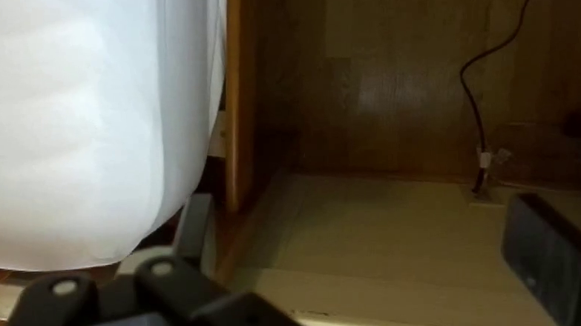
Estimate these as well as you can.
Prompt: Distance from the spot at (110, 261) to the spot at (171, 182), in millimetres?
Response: Approximately 106 millimetres.

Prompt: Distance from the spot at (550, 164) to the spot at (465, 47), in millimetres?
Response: Approximately 341 millimetres.

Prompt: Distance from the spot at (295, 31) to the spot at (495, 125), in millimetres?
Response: Approximately 518 millimetres.

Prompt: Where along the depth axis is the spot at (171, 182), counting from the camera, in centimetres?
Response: Approximately 58.9 centimetres.

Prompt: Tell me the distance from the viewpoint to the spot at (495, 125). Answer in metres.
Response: Approximately 1.296 metres.

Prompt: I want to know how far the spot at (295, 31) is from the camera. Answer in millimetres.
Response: Approximately 1305 millimetres.

